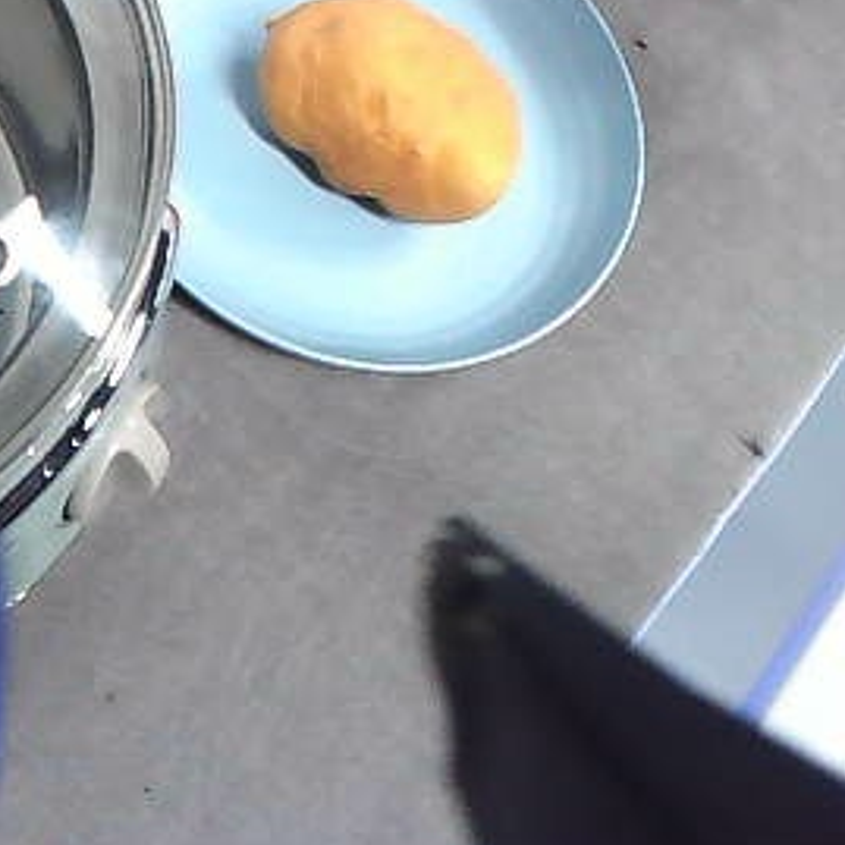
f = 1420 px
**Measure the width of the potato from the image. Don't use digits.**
six centimetres

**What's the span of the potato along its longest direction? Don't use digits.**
nine centimetres

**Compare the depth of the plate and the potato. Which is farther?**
the plate

